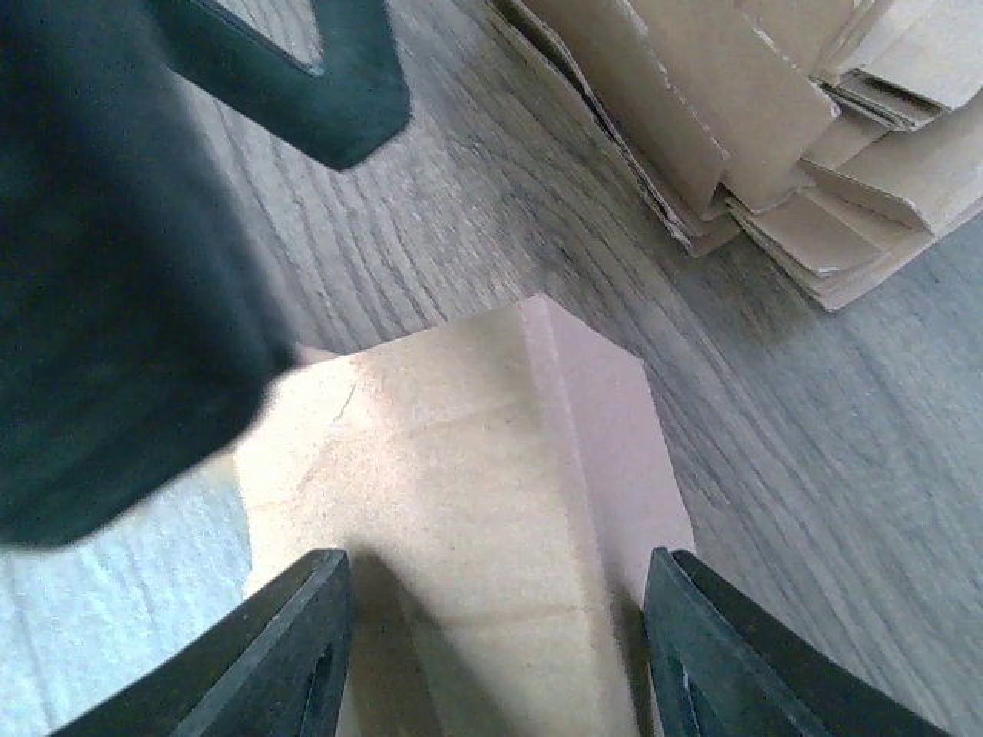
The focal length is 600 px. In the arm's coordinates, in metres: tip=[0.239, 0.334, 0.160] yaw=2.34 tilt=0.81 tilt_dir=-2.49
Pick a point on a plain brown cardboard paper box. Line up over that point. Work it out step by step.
Plain brown cardboard paper box: at (483, 459)
Going straight down, the gripper lands at: (498, 584)
Gap right in the picture ≈ -0.004 m
Gap up in the picture ≈ 0.018 m
Picture right, in the arm's axes = (cos(yaw), sin(yaw)) = (cos(2.34), sin(2.34)) = (-0.696, 0.718)
Picture up, in the arm's axes = (-sin(yaw), cos(yaw)) = (-0.718, -0.696)
Move = gap right · picture right + gap up · picture up = -0.004 · (-0.696, 0.718) + 0.018 · (-0.718, -0.696) = (-0.010, -0.015) m
Goal = tip + move = (0.239, 0.334) + (-0.010, -0.015) = (0.229, 0.319) m
Distance to move = √((-0.010)² + (-0.015)²) = 0.018 m
Lined up before the move (within 0.02 m)? 0.018 < 0.02, so yes
